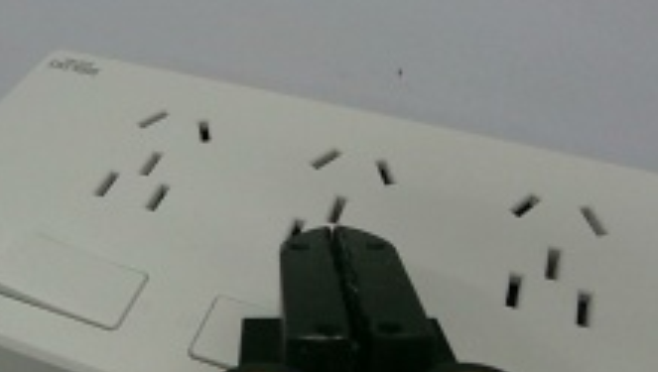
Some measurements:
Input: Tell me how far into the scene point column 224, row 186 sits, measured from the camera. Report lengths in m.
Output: 0.140 meters
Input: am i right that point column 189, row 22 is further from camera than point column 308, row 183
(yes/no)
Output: yes
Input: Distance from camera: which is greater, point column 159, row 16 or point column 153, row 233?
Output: point column 159, row 16
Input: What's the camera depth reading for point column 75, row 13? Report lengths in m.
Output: 0.234 meters
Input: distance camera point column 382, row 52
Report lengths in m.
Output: 0.221 meters
